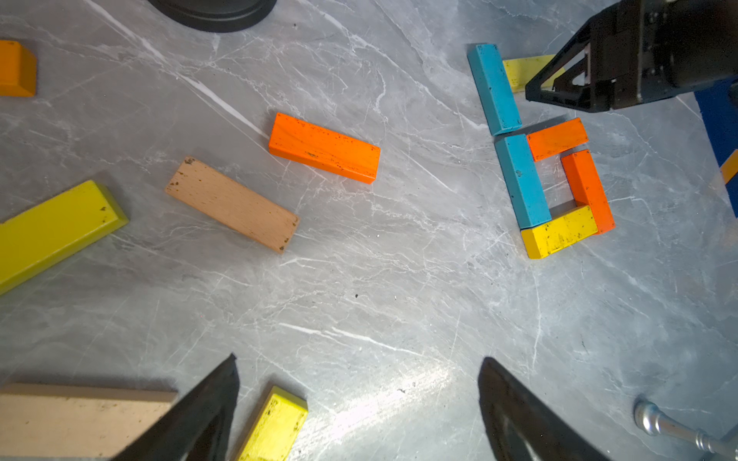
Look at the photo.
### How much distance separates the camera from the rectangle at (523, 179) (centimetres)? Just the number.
26.2

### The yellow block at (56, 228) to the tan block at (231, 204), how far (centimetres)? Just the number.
9.9

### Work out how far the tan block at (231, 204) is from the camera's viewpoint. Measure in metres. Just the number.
0.184

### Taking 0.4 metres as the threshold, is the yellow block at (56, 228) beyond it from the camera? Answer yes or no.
no

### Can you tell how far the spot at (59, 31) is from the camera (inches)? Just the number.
7.1

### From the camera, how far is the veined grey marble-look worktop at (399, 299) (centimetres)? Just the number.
22.2

